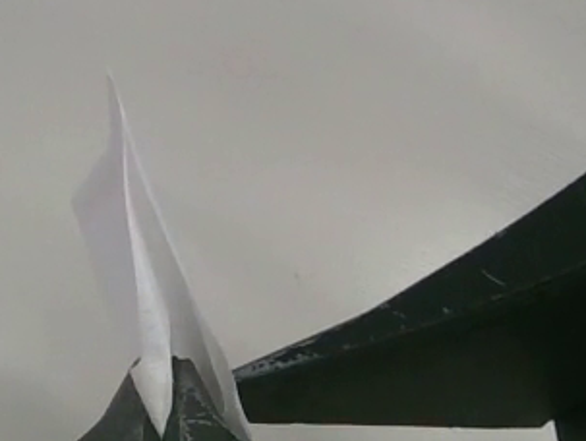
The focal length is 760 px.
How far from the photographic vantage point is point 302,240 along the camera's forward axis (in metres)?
0.542

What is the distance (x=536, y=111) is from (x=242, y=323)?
25.9cm

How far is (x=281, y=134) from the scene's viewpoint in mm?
566

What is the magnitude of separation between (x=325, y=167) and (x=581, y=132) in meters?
0.179

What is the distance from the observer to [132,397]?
0.115 meters

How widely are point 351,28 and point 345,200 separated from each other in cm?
13.7

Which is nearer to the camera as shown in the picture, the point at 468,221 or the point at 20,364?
the point at 20,364

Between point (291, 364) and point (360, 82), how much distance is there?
0.452m

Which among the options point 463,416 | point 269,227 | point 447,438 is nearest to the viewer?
point 463,416

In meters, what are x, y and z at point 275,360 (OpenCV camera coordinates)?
(-0.004, 0.028, 0.153)

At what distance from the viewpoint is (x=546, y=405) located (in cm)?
16.7

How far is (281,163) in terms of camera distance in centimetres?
55.9

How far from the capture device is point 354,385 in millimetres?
152

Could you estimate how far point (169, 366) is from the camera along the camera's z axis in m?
0.133

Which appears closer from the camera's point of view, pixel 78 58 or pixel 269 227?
pixel 269 227

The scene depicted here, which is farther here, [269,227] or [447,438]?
[269,227]

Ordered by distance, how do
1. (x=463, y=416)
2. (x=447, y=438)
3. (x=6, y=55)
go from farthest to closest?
(x=6, y=55) > (x=447, y=438) > (x=463, y=416)

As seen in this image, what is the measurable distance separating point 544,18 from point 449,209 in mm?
166

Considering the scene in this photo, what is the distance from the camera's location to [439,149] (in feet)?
1.855

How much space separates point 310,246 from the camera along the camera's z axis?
54.0cm

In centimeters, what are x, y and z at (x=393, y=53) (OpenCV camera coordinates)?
(7.2, -12.3, 58.8)

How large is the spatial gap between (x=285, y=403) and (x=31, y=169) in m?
0.448

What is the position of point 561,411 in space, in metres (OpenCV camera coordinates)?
(0.057, 0.041, 0.170)
